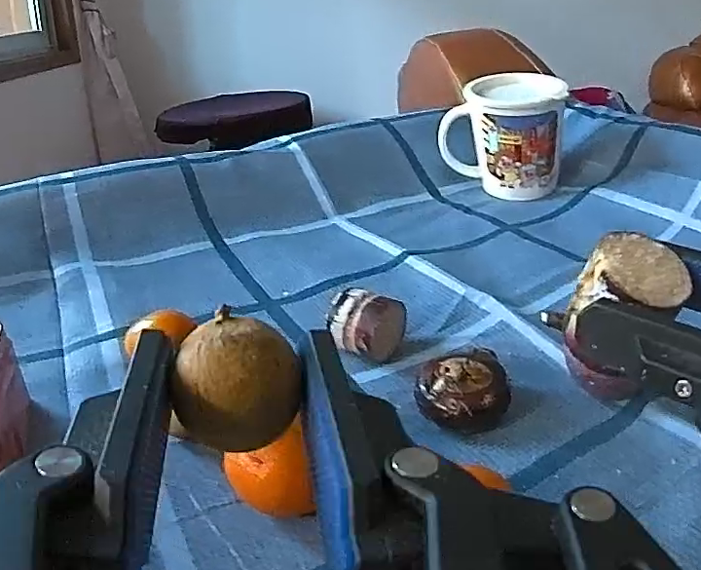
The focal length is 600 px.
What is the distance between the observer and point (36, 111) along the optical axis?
1.906 meters

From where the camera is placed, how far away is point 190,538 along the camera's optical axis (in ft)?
0.675

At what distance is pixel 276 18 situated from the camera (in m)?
2.428

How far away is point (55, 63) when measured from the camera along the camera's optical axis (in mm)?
2025

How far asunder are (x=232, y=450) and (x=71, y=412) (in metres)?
0.207

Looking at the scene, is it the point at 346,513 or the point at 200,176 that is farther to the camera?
the point at 200,176

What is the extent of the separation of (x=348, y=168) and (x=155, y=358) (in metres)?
0.454

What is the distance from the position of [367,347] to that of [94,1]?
2.444 metres

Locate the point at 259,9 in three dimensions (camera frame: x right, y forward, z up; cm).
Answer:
(-37.2, 241.0, 120.4)

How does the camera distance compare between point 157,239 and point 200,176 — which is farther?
point 200,176

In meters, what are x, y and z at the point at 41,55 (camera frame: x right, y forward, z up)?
(-1.157, 1.927, 0.860)

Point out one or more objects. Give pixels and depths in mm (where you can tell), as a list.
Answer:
- blue checked tablecloth [321, 224]: 495 mm
- small orange [139, 332]
- dark round fruit [462, 390]: 253 mm
- round brown fruit [236, 380]: 103 mm
- chunk [630, 278]: 158 mm

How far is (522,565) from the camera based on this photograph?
0.245 ft

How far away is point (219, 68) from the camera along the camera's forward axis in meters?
2.531

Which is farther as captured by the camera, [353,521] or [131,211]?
[131,211]

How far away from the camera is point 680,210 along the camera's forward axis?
42.7cm

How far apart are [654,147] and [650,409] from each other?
32.7 centimetres

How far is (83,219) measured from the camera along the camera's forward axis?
1.470ft
